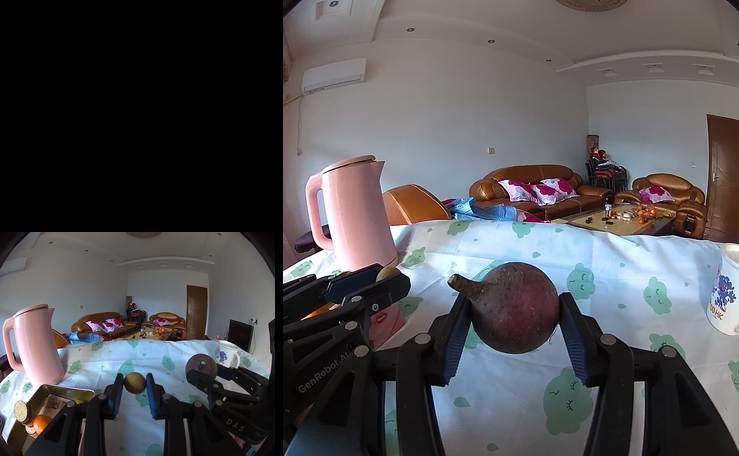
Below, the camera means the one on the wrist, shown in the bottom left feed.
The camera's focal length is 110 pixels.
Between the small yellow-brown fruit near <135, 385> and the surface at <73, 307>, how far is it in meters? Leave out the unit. 2.88
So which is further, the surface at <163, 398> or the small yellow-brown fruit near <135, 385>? small yellow-brown fruit near <135, 385>
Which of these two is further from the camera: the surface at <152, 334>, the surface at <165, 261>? surface at <165, 261>
